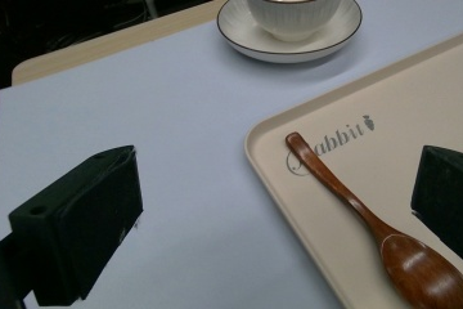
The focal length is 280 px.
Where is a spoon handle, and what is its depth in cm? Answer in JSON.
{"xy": [381, 229], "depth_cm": 20.6}
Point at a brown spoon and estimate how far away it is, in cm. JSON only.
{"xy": [426, 278], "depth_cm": 18.0}
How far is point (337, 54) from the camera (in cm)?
34.3
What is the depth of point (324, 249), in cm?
20.7
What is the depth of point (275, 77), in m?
0.326
